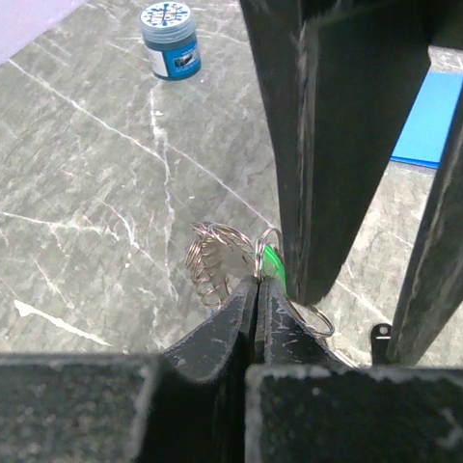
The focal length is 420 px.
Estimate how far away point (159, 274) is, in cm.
37.4
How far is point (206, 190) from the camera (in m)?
0.429
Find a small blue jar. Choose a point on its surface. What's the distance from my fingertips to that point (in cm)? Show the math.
Where the fingertips would meet: pixel (261, 283), depth ≈ 14.9 cm
Small blue jar: pixel (167, 18), depth ≈ 48.7 cm
Forward = object depth - fingertip depth = 48.7 - 14.9 = 33.8 cm
Right of the fingertips ≈ -12.5 cm
Down from the fingertips ≈ -27.1 cm
Distance = √(forward² + right² + down²) = √(33.8² + (-12.5)² + (-27.1)²) = 45.1 cm
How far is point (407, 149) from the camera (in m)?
0.450
